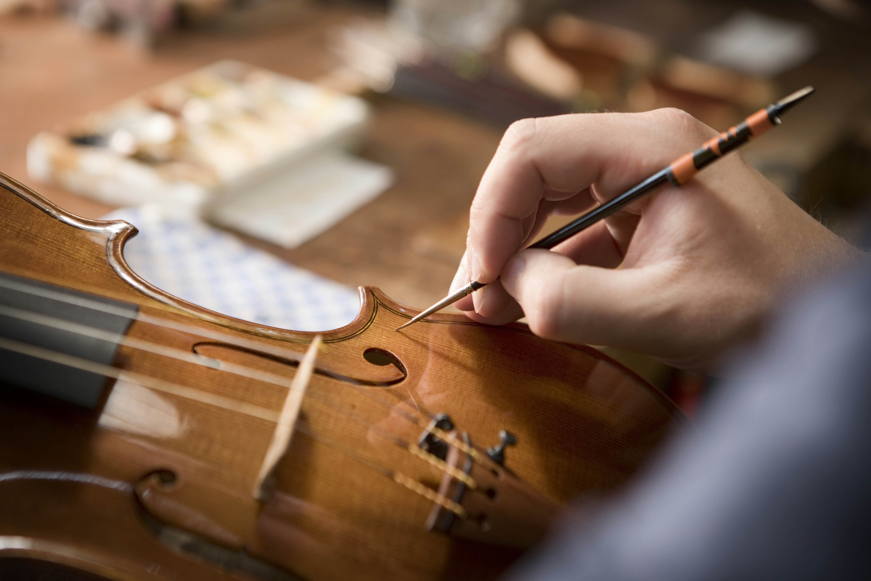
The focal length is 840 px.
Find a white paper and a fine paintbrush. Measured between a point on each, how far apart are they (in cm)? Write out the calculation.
White paper: pixel (303, 198), depth ≈ 50.8 cm
Fine paintbrush: pixel (654, 181), depth ≈ 26.8 cm
Gap in the image plane ≈ 15.1 cm
Depth gap = 50.8 − 26.8 = 24.0 cm
Straight-line distance = √(gap in the image plane² + depth gap²) = √(15.1² + 24.0²) = 28.4 cm
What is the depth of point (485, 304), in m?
0.302
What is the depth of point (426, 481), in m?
0.260
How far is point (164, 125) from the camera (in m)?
0.504
